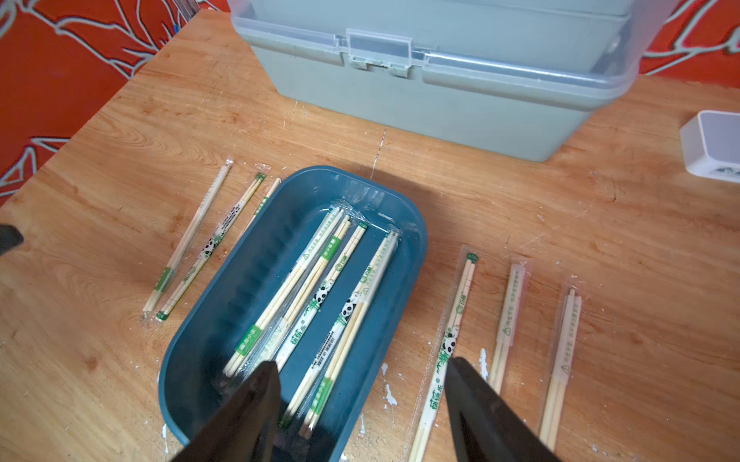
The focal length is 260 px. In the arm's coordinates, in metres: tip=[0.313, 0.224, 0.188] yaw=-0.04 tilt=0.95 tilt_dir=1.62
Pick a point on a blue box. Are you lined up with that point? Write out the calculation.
Blue box: at (257, 256)
Where the gripper would land if lowered vertically: (387, 370)
Error right in the image ≈ -0.134 m
Error up in the image ≈ 0.101 m
Image right, in the arm's axes = (cos(yaw), sin(yaw)) = (cos(-0.04), sin(-0.04)) = (0.999, -0.040)
Image up, in the arm's axes = (-sin(yaw), cos(yaw)) = (0.040, 0.999)
Move = error right * image right + error up * image up = -0.134 * (0.999, -0.040) + 0.101 * (0.040, 0.999) = (-0.130, 0.106) m
Goal = tip + move = (0.313, 0.224) + (-0.130, 0.106) = (0.183, 0.330) m
Distance to move = sqrt((-0.130)^2 + 0.106^2) = 0.168 m
Lined up (within 0.02 m)? 0.168 >= 0.02, so no
